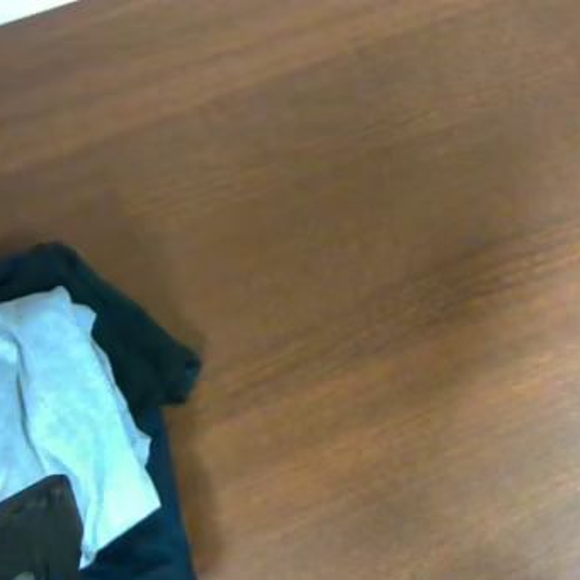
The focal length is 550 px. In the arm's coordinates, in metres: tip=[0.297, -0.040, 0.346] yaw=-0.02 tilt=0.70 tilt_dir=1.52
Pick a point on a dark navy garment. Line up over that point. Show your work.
Dark navy garment: pixel (138, 577)
Going straight down, the gripper lands at: (337, 455)
Error right in the picture ≈ -0.132 m
Error up in the picture ≈ -0.080 m
Picture right, in the arm's axes = (cos(yaw), sin(yaw)) = (cos(-0.02), sin(-0.02)) = (1.000, -0.020)
Picture up, in the arm's axes = (-sin(yaw), cos(yaw)) = (0.020, 1.000)
Move = error right × picture right + error up × picture up = -0.132 × (1.000, -0.020) + (-0.080) × (0.020, 1.000) = (-0.134, -0.077) m
Target = tip + move = (0.297, -0.040) + (-0.134, -0.077) = (0.163, -0.117) m
Distance to move = √((-0.134)² + (-0.077)²) = 0.155 m
Lined up before the move (within 0.02 m)? 0.155 ≥ 0.02, so no
